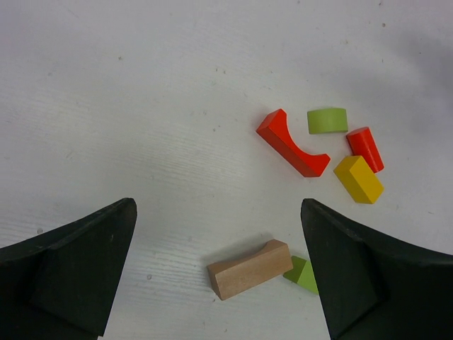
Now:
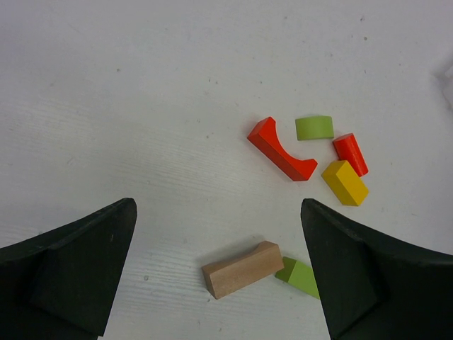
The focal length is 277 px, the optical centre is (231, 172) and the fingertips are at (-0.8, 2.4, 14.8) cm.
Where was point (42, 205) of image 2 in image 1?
[40, 200]
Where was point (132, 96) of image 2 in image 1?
[135, 87]
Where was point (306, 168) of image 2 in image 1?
[318, 164]
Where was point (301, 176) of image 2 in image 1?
[312, 171]
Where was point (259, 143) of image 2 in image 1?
[268, 136]
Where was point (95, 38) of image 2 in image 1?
[95, 24]
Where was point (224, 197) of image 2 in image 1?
[231, 193]
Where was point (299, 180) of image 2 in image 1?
[310, 176]
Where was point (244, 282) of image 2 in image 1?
[251, 282]
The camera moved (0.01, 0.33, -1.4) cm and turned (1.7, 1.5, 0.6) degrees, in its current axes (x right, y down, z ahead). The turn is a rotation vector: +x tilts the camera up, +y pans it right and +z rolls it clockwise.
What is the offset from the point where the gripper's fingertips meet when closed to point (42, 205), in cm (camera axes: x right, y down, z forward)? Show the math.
In image 1: (40, 200)
Lens distortion: small
Corrected for the turn = (40, 200) rotated by (-1.7, -1.5, -0.6) degrees = (29, 211)
Shift in x = 29 − 42 = -13 px
Pixels from centre = 29 − 231 = -202 px
Depth = (focal length × move right − pixels from centre × move ahead) / shift = (277 × 0.01 − (-202) × (-1.4)) / (-13) = (2.77 − 282.8) / (-13) = -280.03 / (-13) = 21.5 cm
Right of the camera ≈ -14.9 cm
Down from the camera ≈ 2.6 cm
Offset = (right, down, depth) − fingertips = (-14.9, 2.6, 21.5) − (-0.8, 2.4, 14.8) = (-14.1, 0.2, 6.7) cm
Between the fingers? no
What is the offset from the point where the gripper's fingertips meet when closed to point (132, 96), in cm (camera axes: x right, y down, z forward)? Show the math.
In image 1: (135, 87)
Lens distortion: small
Corrected for the turn = (135, 87) rotated by (-1.7, -1.5, -0.6) degrees = (127, 96)
Shift in x = 127 − 132 = -5 px, too small to triangulate
Estimated depth ≈ 25.1 cm
Right of the camera = (x − centre x) × depth / focal length = (132 − 231) × 25.1 / 277 = -9.0 cm
Down from the camera = (y − centre y) × depth / focal length = (96 − 172) × 25.1 / 277 = -6.9 cm
Offset = (right, down, depth) − fingertips = (-9.0, -6.9, 25.1) − (-0.8, 2.4, 14.8) = (-8.2, -9.3, 10.3) cm
Between the fingers? no
